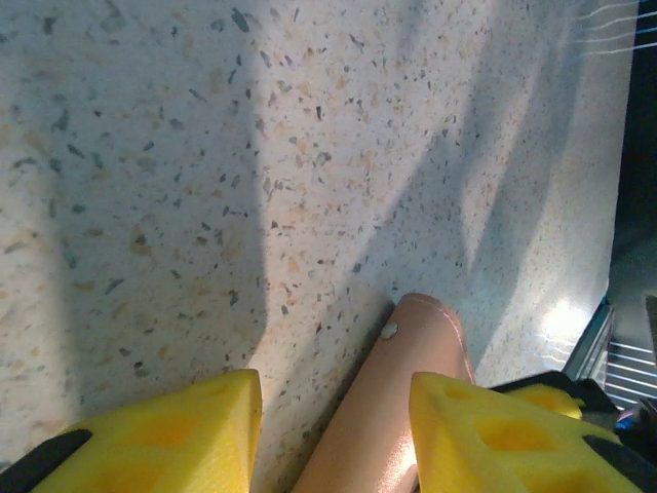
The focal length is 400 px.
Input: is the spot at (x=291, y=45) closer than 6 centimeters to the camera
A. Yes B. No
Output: B
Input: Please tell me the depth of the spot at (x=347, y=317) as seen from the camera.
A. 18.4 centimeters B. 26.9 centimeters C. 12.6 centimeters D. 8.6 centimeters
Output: C
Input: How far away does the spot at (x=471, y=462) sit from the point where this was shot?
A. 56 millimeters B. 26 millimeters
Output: A
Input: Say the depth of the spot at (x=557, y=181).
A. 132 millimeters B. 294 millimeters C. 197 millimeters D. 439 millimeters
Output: B
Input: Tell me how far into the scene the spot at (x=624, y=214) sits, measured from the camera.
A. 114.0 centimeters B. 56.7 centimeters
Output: B
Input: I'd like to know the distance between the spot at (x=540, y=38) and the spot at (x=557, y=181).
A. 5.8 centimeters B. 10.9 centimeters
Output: B
